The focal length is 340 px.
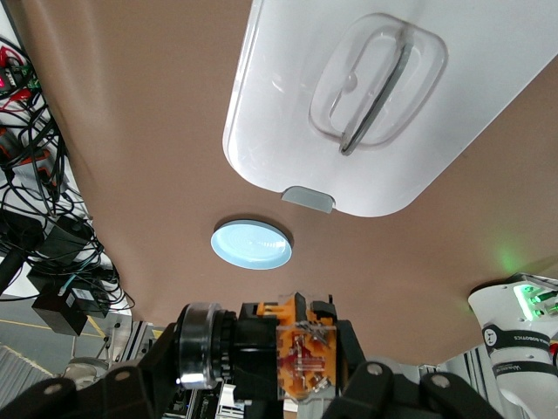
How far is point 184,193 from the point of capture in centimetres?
67.3

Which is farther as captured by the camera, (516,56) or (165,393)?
(516,56)

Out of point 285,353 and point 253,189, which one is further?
point 253,189

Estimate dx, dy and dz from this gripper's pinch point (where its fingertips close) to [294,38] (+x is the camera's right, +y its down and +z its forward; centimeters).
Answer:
(2.2, -20.1, 11.2)

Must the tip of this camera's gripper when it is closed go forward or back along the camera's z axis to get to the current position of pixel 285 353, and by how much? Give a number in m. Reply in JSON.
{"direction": "back", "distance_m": 0.033}

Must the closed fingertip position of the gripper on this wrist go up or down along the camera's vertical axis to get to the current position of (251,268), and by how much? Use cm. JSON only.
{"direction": "down", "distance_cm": 8.1}

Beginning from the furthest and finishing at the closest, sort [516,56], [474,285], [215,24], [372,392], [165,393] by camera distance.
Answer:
1. [474,285]
2. [215,24]
3. [516,56]
4. [165,393]
5. [372,392]

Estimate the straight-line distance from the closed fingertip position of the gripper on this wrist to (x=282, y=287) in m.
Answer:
0.791

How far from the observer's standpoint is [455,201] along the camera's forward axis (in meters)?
0.609

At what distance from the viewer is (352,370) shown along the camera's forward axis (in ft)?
0.381

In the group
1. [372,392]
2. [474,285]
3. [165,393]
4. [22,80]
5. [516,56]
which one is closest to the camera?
[372,392]

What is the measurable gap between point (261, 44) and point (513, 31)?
195 mm

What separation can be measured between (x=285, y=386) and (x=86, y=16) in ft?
1.631

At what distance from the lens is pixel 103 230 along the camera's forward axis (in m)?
0.810

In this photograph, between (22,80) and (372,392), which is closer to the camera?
(372,392)

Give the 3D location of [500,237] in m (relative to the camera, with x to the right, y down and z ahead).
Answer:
(0.444, 0.055, 0.675)

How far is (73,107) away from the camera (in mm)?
538

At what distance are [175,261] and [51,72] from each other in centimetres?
52.3

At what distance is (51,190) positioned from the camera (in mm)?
646

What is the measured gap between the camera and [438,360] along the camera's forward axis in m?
1.271

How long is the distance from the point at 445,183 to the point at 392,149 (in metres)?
0.285

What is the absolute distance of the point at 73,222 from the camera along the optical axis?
2.669 ft

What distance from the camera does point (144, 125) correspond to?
55.2cm

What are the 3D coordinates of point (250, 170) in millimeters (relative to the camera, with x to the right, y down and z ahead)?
(-35, -46, 391)

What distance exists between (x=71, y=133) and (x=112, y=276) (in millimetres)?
535

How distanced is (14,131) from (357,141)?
63.2 centimetres

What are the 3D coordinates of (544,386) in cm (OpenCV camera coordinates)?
(52.7, 35.0, 67.0)
